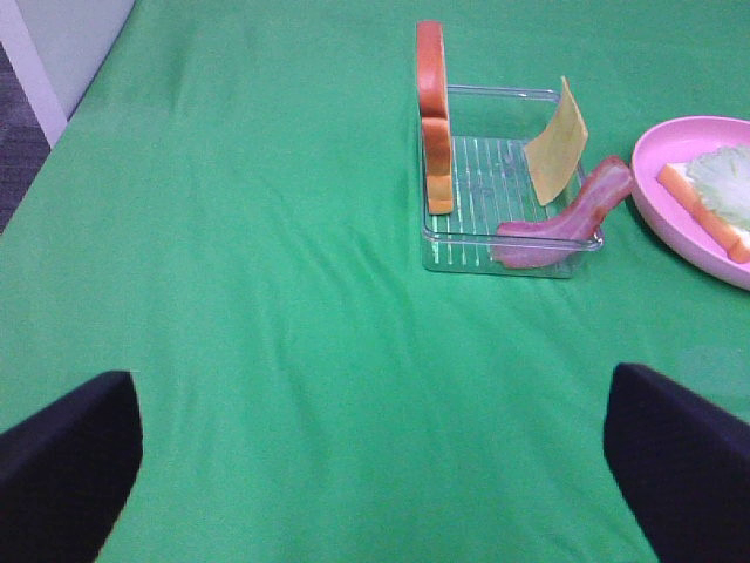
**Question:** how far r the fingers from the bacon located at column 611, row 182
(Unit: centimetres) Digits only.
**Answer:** 36.4

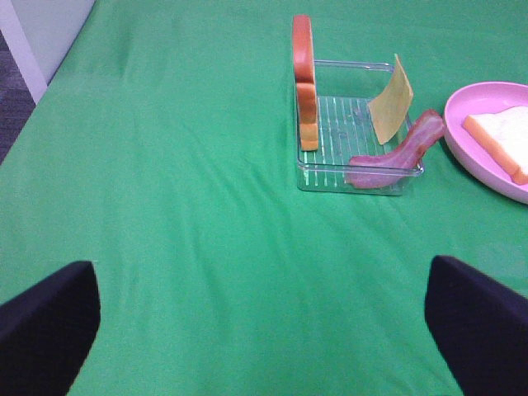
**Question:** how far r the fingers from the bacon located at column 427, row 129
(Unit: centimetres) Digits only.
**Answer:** 36.4

